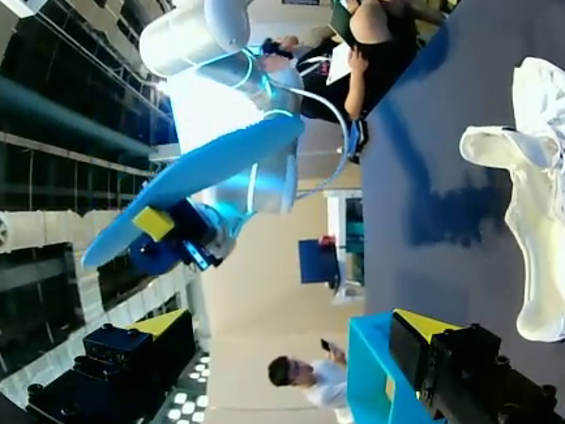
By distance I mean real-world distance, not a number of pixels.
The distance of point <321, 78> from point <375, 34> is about 438 millimetres.
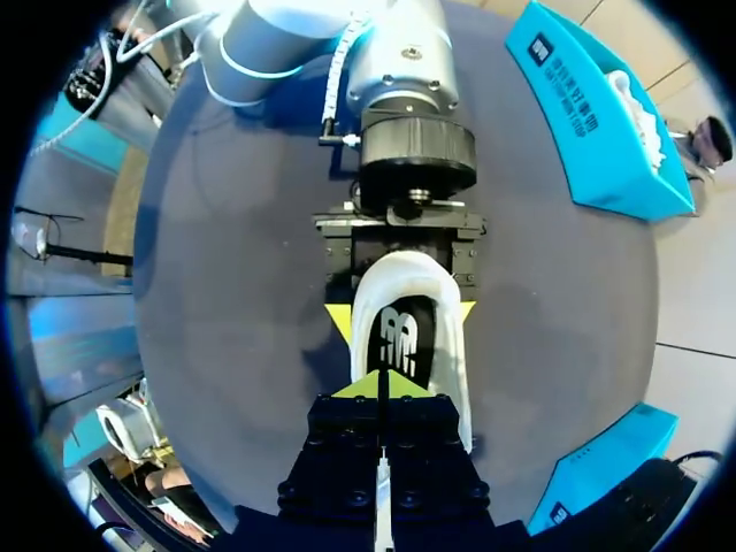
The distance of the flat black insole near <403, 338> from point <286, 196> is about 183 millimetres.
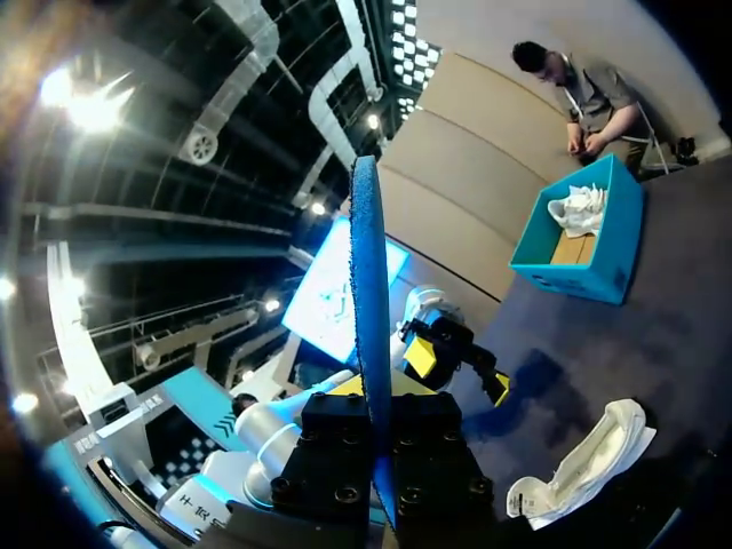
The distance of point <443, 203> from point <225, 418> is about 3127 millimetres.
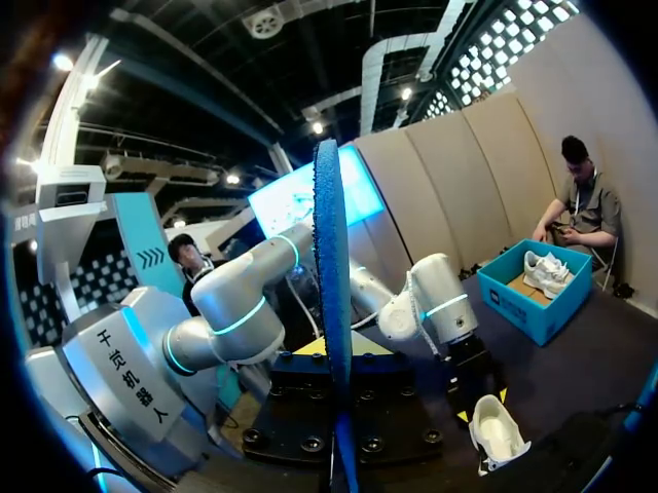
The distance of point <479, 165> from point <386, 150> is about 1151 millimetres.
